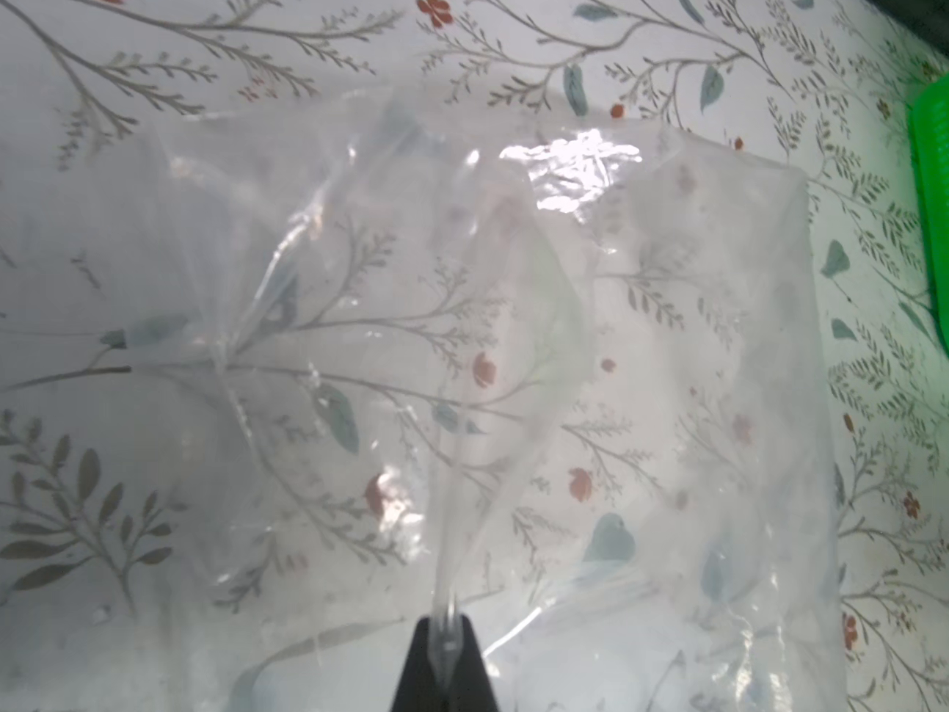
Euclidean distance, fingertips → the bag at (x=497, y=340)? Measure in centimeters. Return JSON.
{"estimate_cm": 10.7}
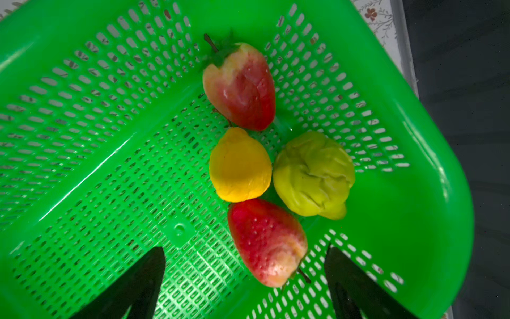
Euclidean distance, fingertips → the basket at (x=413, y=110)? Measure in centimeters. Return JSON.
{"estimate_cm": 12.8}
